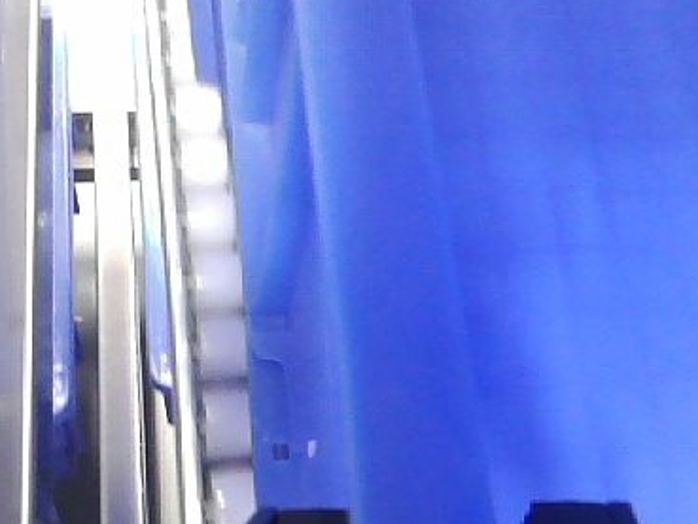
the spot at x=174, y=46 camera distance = 50 cm
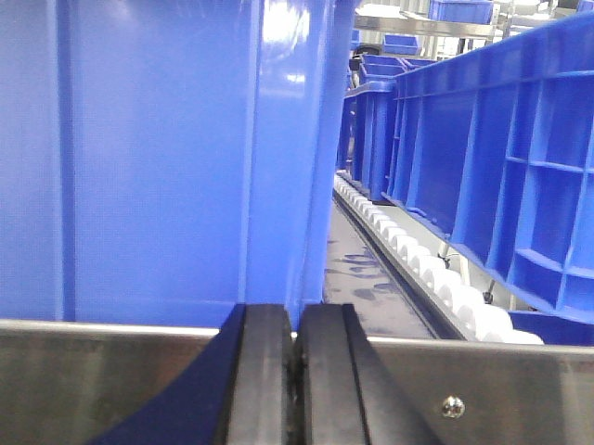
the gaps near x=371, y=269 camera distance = 38 cm
